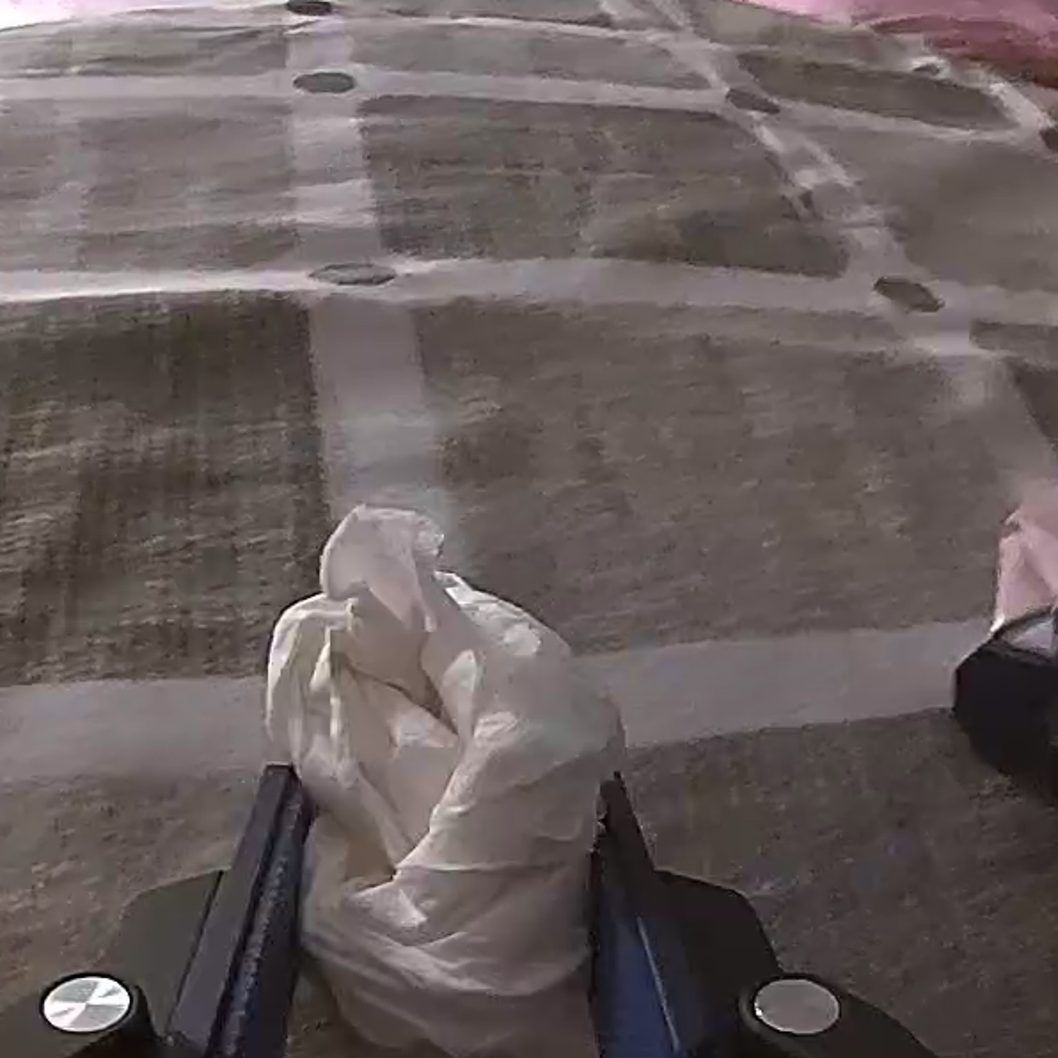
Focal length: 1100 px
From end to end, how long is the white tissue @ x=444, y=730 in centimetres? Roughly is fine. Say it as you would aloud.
Five centimetres
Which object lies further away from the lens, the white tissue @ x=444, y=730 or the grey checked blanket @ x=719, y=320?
The grey checked blanket
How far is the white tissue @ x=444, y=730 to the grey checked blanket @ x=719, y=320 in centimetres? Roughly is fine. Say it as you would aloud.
Thirteen centimetres
